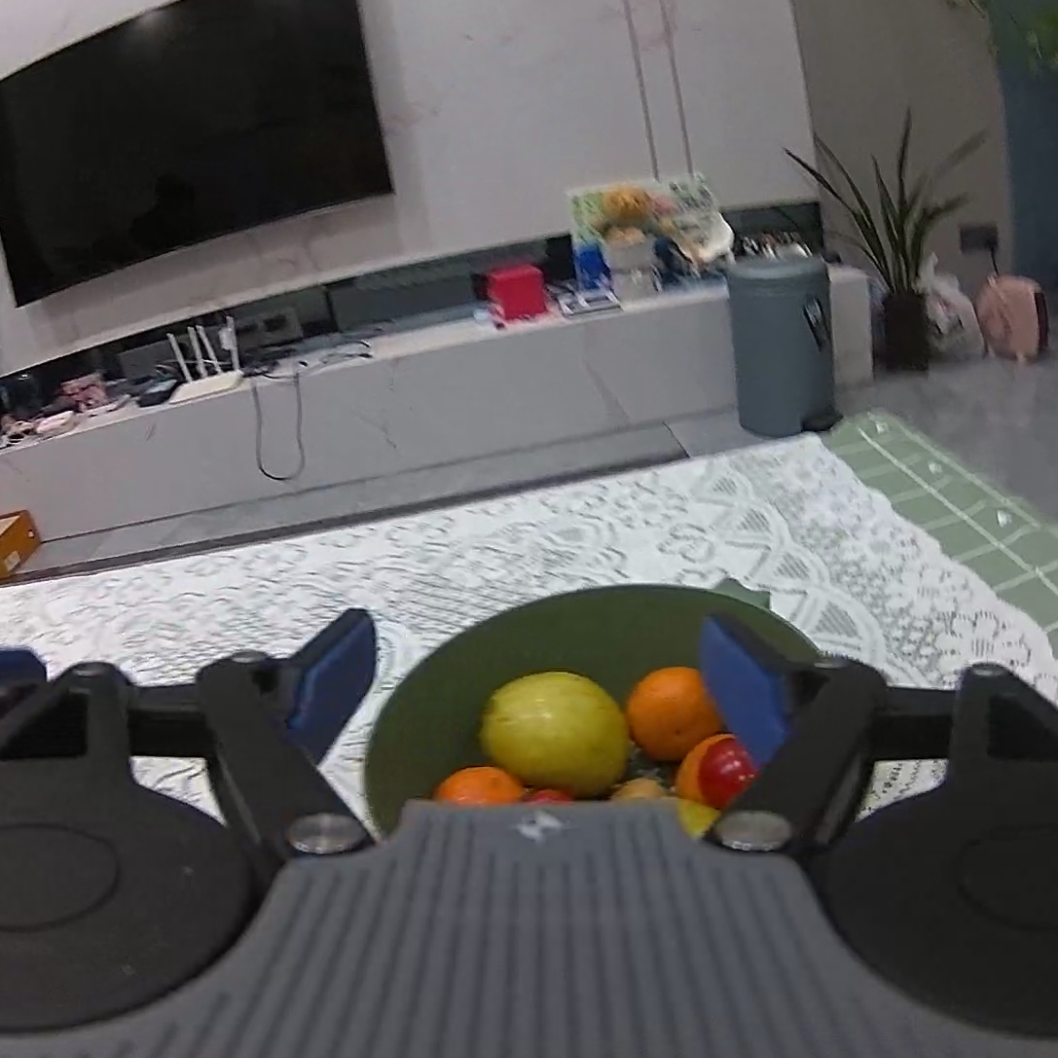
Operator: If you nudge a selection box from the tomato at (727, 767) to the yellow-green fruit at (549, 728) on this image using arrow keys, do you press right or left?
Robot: left
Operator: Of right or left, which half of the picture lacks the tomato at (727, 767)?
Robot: left
